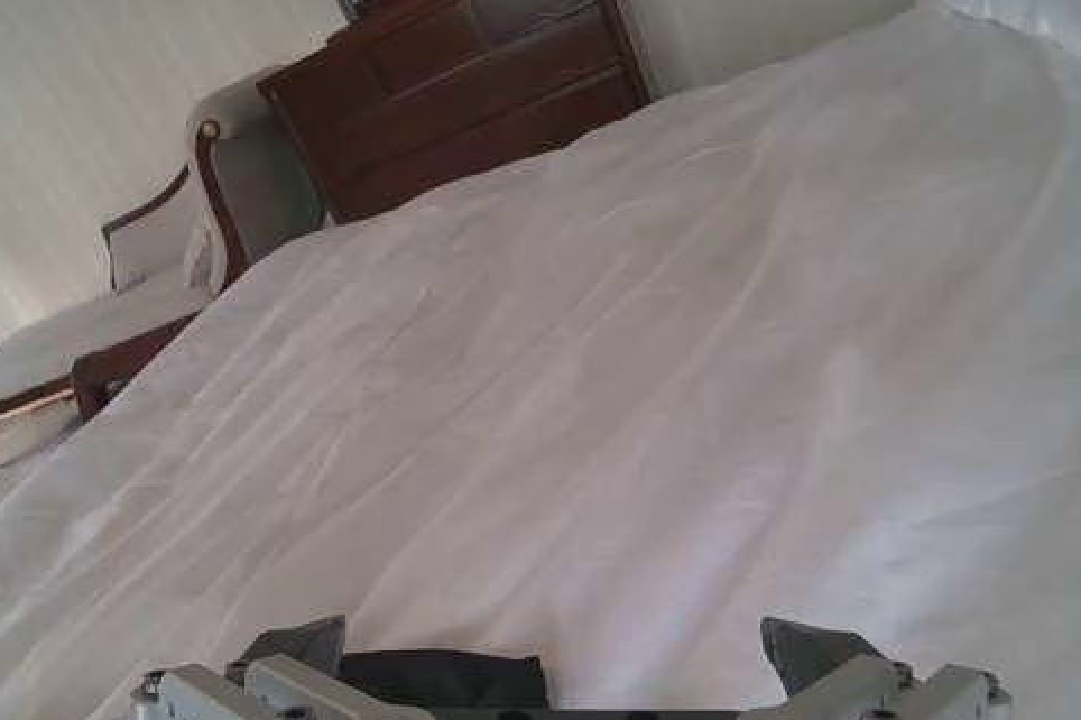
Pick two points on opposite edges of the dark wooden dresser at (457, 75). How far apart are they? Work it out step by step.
Physical span ≈ 112.7 cm
Opposite edges: (297, 140), (618, 12)
Span in the image = √((618 − 297)² + (140 − 12)²) = 346 px
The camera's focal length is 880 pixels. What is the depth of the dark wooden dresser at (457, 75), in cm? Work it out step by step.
Distance from the camera = focal length × physical span / span in the image = 880 × 112.7 / 346 = 286.6 cm
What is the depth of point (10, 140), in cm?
361.7
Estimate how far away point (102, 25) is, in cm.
331.7
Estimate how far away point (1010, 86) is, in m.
0.753
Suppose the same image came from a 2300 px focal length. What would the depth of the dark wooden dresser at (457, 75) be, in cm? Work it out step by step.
Distance from the camera = focal length × physical span / span in the image = 2300 × 112.7 / 346 = 749.2 cm
